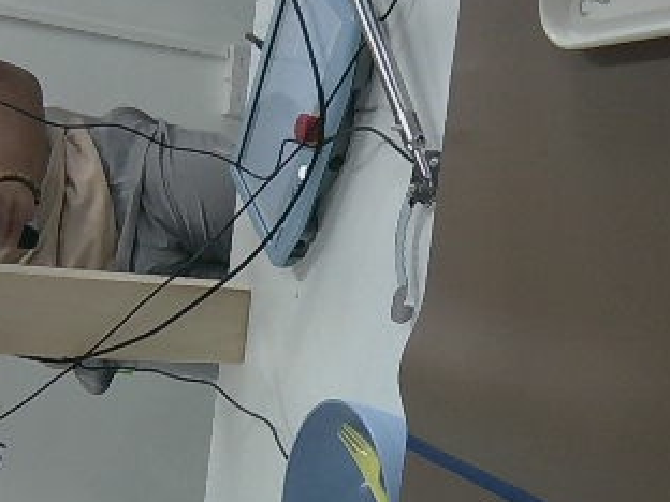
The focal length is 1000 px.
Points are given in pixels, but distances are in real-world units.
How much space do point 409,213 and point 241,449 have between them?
0.463 meters

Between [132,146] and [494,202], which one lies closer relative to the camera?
[494,202]

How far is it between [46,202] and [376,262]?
711mm

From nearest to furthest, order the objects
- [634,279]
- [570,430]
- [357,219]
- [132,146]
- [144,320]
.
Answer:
[634,279], [570,430], [357,219], [144,320], [132,146]

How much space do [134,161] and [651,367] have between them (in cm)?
114.7

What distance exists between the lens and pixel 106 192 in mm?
1468

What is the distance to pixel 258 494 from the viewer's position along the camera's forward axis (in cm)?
112.8

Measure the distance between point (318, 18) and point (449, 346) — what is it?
0.514 m

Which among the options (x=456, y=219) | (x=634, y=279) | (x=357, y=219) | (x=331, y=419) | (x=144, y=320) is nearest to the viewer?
(x=634, y=279)

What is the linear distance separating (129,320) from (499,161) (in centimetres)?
68.2

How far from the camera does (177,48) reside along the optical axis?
2.482 m

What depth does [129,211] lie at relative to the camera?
1.461 metres

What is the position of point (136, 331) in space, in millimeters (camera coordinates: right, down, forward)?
(-228, 93, 1158)

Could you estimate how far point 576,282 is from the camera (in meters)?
0.497

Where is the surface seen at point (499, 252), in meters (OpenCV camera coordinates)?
(0.093, 0.001, 0.563)

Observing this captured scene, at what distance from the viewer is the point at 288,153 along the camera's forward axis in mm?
1043

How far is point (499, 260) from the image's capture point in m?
0.562

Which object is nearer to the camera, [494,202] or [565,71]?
[565,71]

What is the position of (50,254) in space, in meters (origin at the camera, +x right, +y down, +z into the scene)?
(-0.406, 0.006, 1.450)

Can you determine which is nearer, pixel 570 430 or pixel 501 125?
pixel 570 430

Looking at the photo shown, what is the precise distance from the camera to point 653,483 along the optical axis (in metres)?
0.434

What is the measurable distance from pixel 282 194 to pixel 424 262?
0.266 m

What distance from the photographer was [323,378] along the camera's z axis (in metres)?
0.999
